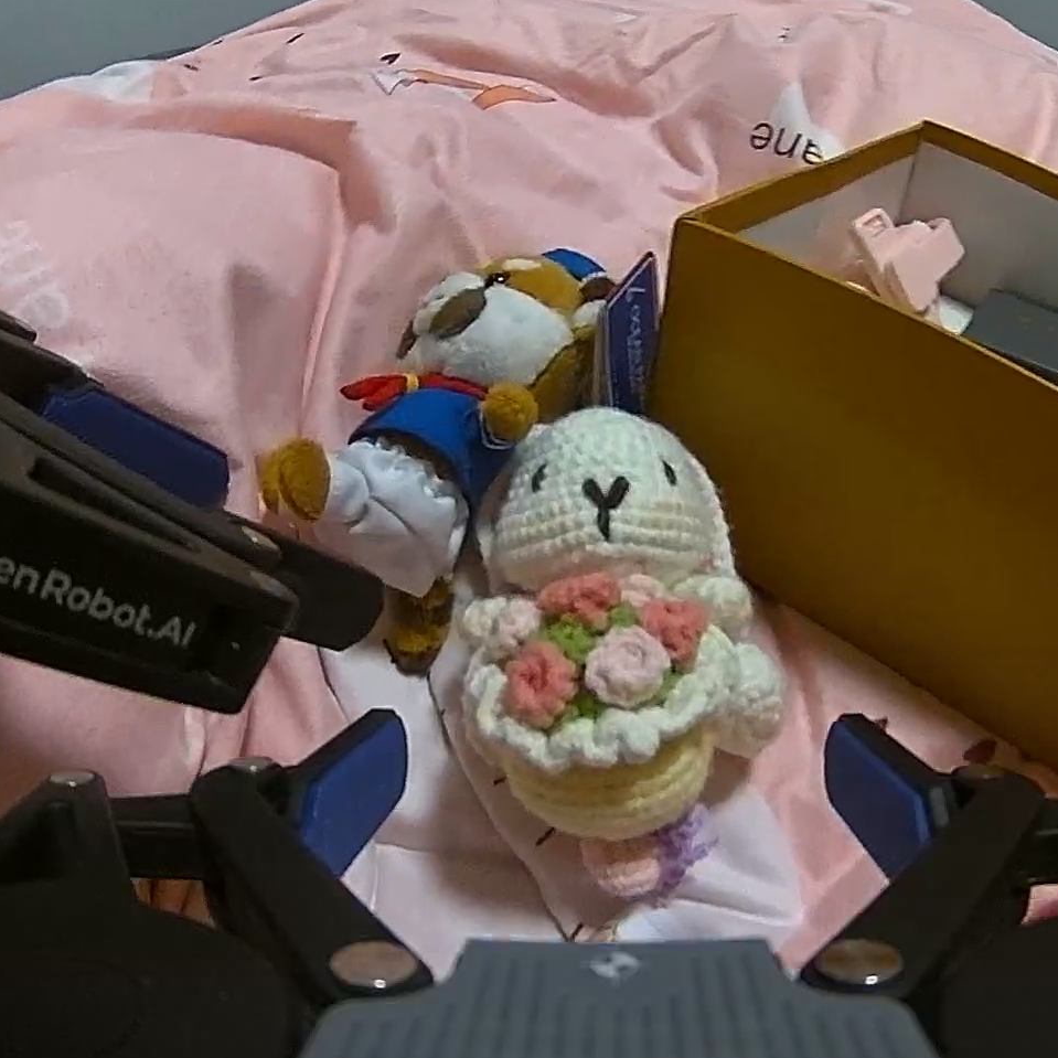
Taking its longest dimension, the crochet bunny @ (611, 670) measures about 5.0 in.
From the image, the width of the crochet bunny @ (611, 670) is estimated at 2.9 in.
The distance from the camera to the crochet bunny @ (611, 670) comes out to 6.8 in.
